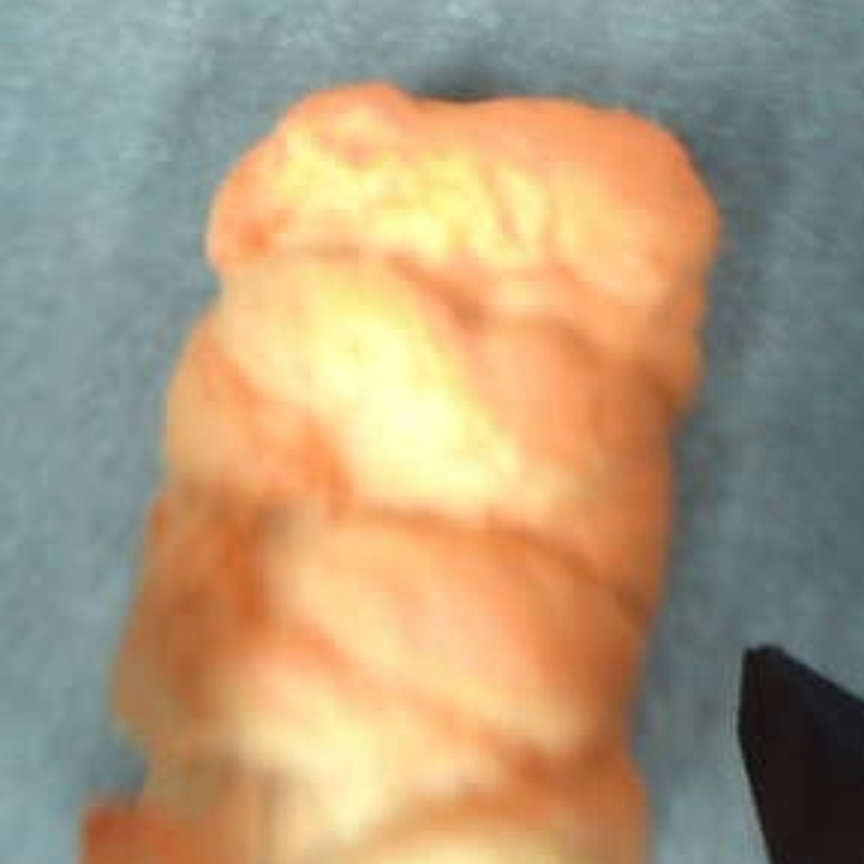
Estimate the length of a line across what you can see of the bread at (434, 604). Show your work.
True size ~ 5.5 cm
Edges: (141, 570), (648, 630)
Apparent size = sqrt((648 - 141)**2 + (630 - 570)**2) = 511 px
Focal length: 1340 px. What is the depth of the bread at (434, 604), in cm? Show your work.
Distance = focal length * true size / apparent size = 1340 * 5.5 / 511 = 14.4 cm
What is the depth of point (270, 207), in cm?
15.1
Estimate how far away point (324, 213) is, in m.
0.15
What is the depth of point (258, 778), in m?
0.13
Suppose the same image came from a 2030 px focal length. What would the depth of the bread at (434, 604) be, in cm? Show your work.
Distance = focal length * true size / apparent size = 2030 * 5.5 / 511 = 21.8 cm
